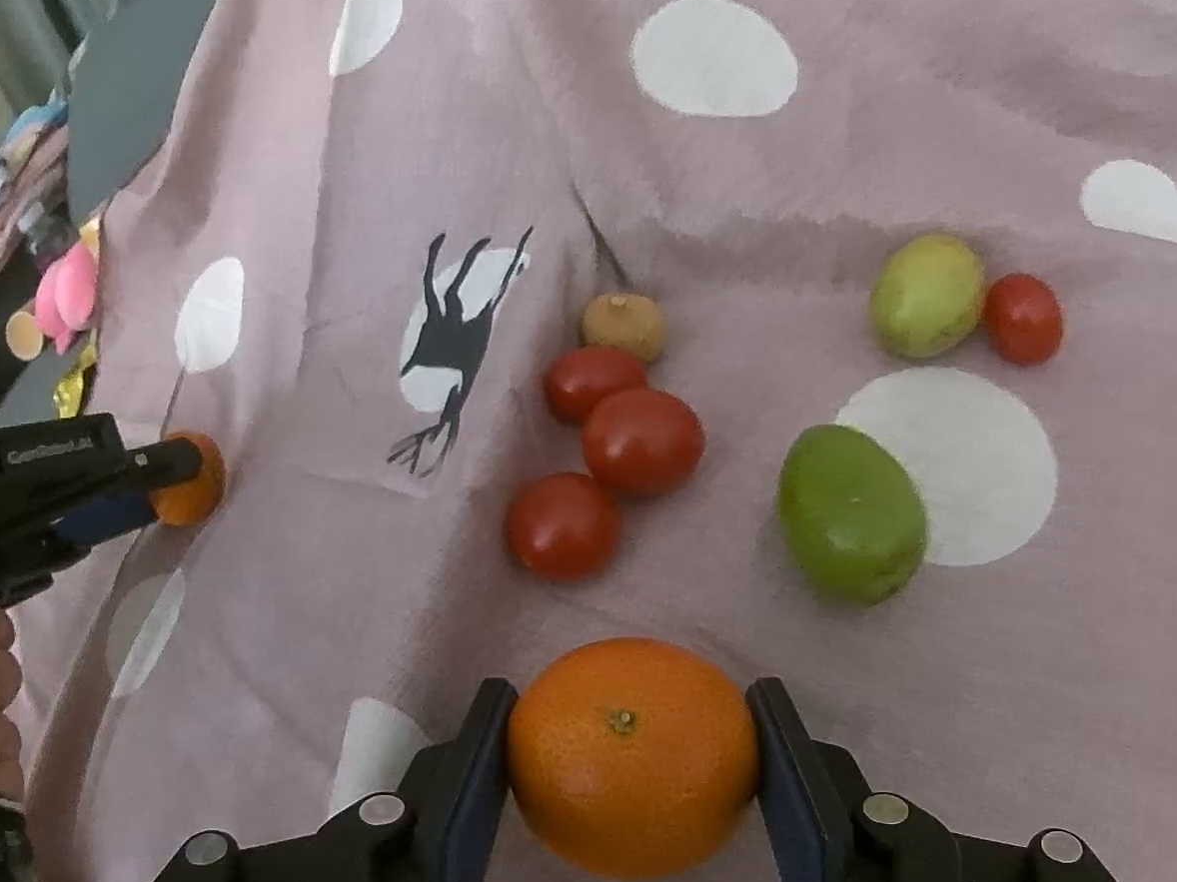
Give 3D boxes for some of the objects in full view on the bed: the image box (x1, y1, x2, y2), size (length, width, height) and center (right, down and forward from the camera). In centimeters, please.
green oval fruit: [778, 425, 927, 605], [3.8, 2.9, 2.7], [5.8, 2.0, 13.1] cm
red tomato: [506, 473, 621, 581], [2.6, 2.5, 2.1], [-0.4, 2.5, 15.8] cm
red tomato: [583, 389, 705, 496], [3.0, 2.3, 2.5], [1.6, 0.3, 16.4] cm

